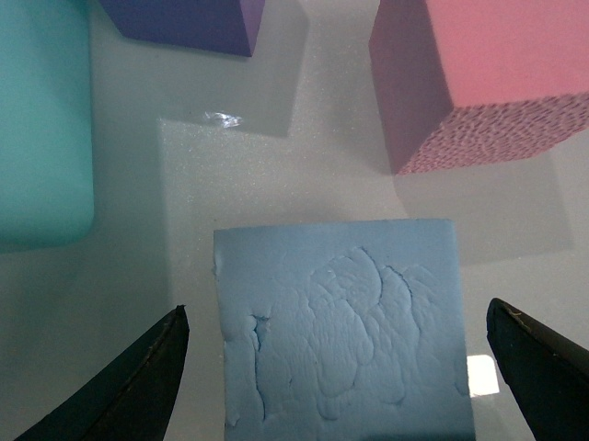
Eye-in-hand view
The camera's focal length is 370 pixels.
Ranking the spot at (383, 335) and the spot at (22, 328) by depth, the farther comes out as the spot at (22, 328).
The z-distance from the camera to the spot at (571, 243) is 16 centimeters.
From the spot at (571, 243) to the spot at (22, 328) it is 23 centimeters.
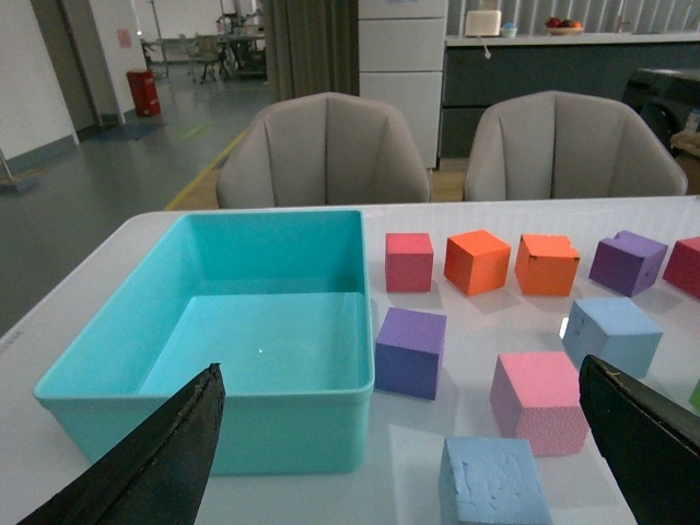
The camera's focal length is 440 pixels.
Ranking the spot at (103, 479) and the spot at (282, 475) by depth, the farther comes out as the spot at (282, 475).
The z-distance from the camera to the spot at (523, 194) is 105 centimeters.
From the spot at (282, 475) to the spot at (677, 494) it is 33 centimeters.
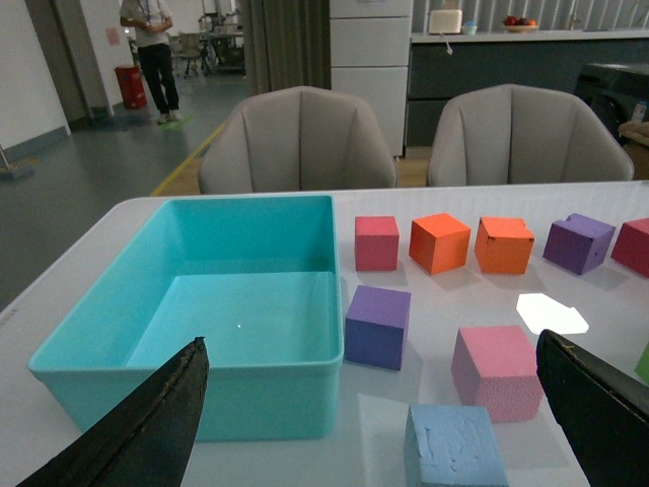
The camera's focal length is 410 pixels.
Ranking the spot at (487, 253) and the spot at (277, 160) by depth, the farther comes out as the spot at (277, 160).
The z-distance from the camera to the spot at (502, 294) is 53 centimeters.
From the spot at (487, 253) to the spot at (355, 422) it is 31 centimeters.
